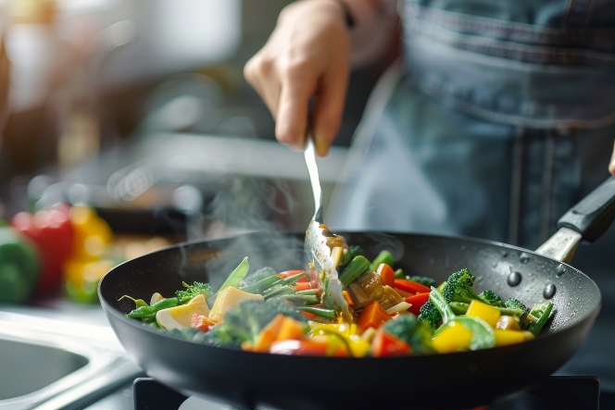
Prompt: whats closer to the camera the metal spatula or the red bell pepper near (48, 242)
Return JSON.
Response: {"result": "metal spatula"}

Prompt: What distance separates the black frying pan from the camera (inches)? Return JSON.
Response: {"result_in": 23.0}

